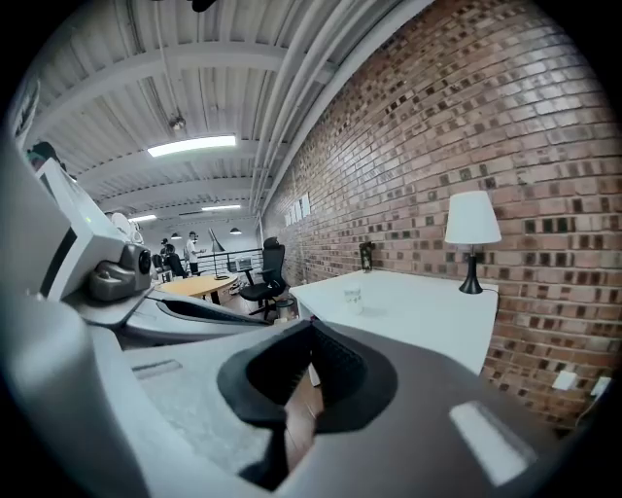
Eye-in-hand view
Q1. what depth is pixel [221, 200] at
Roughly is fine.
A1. It's roughly 458 cm from the lens.

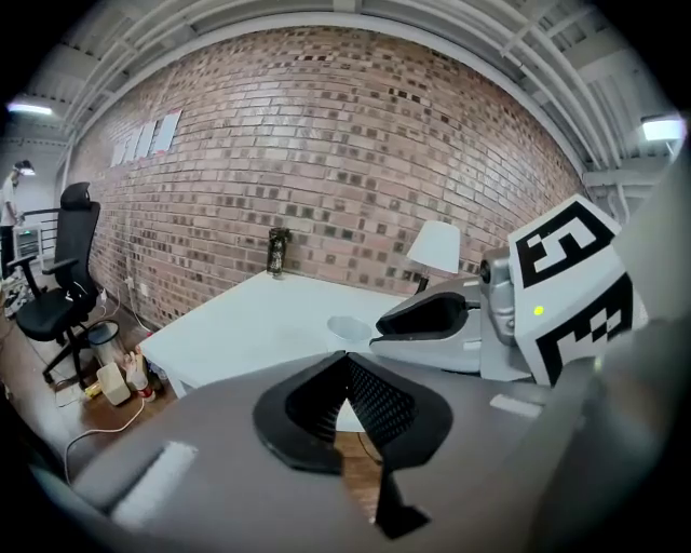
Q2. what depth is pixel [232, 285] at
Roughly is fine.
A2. It's roughly 77 cm from the lens.

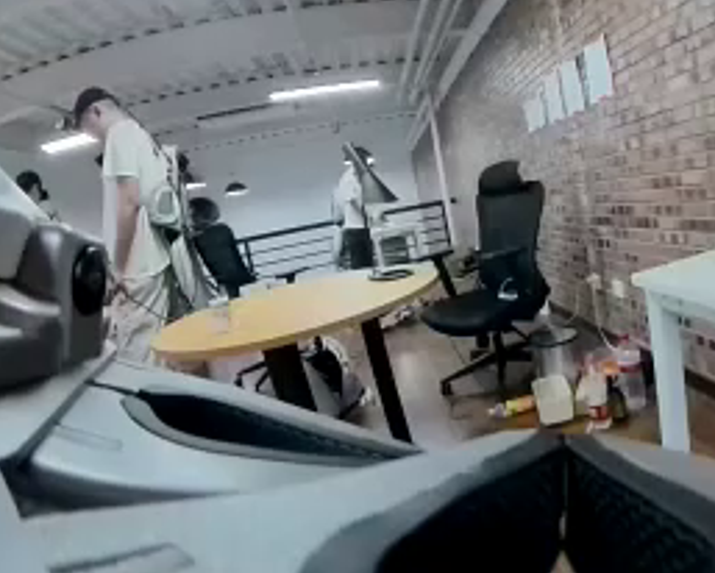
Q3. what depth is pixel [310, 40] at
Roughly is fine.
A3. It's roughly 400 cm from the lens.

